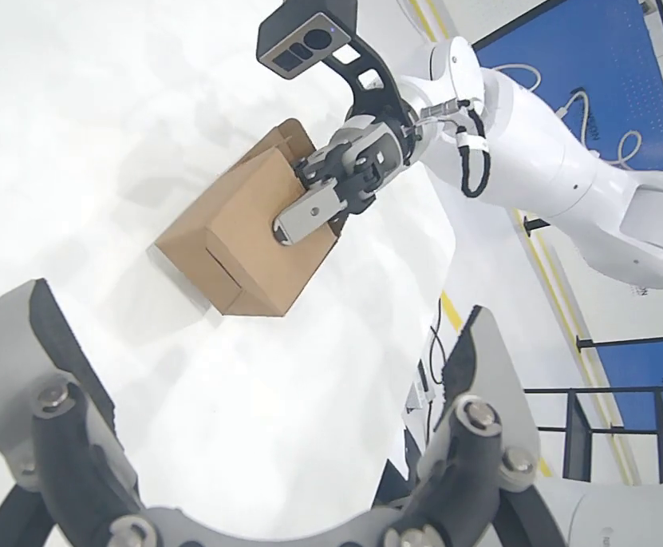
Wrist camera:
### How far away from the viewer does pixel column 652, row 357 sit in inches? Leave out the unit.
126.8

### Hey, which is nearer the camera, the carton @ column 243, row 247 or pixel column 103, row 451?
pixel column 103, row 451

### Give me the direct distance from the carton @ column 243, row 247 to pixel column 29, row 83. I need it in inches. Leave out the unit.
7.4

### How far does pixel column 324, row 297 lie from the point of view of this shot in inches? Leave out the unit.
17.4

